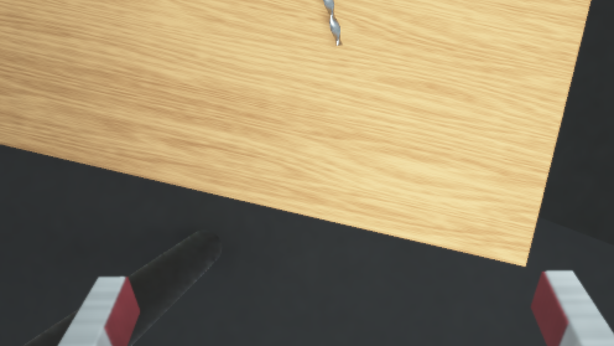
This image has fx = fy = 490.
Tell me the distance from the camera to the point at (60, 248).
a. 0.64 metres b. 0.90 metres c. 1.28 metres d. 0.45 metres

c.

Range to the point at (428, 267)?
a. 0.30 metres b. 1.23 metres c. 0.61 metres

b.

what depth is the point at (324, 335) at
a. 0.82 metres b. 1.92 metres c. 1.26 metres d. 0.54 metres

c.

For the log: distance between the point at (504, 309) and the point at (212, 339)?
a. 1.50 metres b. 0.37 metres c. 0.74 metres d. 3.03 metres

c.

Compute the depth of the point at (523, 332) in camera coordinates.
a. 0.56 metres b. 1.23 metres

b.

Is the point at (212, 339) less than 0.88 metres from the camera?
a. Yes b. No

b.

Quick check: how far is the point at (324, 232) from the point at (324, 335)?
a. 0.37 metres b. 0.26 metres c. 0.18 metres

b.

